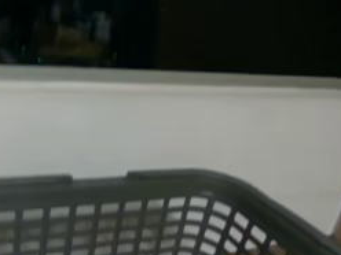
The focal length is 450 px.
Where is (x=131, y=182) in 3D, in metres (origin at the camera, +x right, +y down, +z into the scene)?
(-0.053, 0.074, 0.590)

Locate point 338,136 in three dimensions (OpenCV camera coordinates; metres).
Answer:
(0.347, 0.023, 1.040)

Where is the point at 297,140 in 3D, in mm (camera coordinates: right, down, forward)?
(248, 29, 971)

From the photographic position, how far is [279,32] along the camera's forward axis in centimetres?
92.3

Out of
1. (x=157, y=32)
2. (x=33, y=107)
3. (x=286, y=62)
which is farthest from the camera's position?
(x=286, y=62)

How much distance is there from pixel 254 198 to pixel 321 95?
0.41 m

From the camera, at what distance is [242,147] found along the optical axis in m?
0.89

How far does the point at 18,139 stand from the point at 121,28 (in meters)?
0.25

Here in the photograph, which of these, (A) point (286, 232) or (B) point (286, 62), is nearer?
(A) point (286, 232)

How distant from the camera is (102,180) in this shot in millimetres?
572

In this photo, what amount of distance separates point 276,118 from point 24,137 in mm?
499

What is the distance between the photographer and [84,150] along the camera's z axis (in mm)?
695

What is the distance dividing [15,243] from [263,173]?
1.902ft

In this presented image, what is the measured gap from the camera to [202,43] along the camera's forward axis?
83.5 centimetres

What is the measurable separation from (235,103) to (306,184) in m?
0.32

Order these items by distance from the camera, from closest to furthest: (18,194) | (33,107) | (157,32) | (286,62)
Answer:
(18,194)
(33,107)
(157,32)
(286,62)

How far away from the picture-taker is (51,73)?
64.3 centimetres

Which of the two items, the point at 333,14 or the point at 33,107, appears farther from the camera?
the point at 333,14

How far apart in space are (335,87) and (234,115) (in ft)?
0.86

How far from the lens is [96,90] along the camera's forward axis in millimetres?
670

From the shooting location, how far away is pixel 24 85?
0.60 meters

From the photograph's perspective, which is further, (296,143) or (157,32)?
(296,143)

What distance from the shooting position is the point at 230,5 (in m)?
0.84
